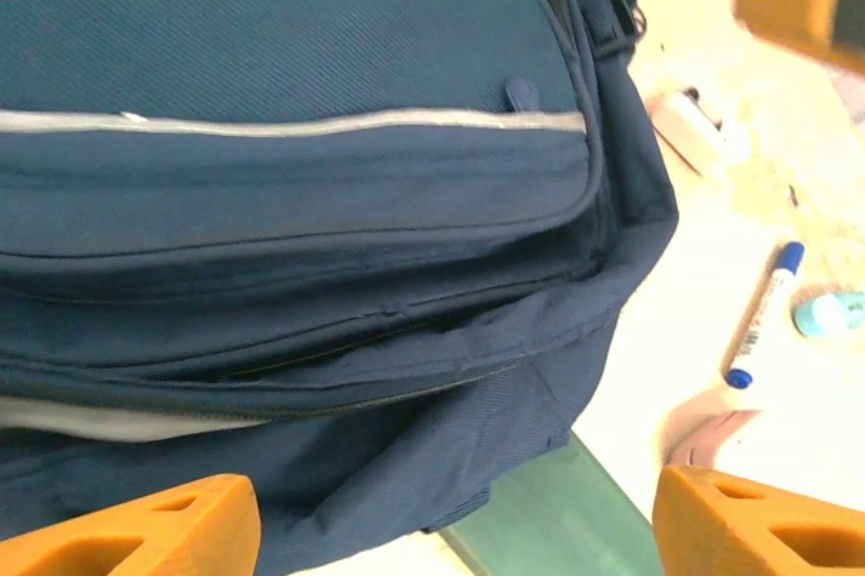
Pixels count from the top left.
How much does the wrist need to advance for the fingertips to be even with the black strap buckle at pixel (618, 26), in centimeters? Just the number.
23.5
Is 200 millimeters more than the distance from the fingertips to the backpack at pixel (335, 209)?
Yes.
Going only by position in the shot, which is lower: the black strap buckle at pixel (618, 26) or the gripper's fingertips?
The gripper's fingertips.
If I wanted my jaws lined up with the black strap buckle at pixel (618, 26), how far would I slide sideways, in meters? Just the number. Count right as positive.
0.078
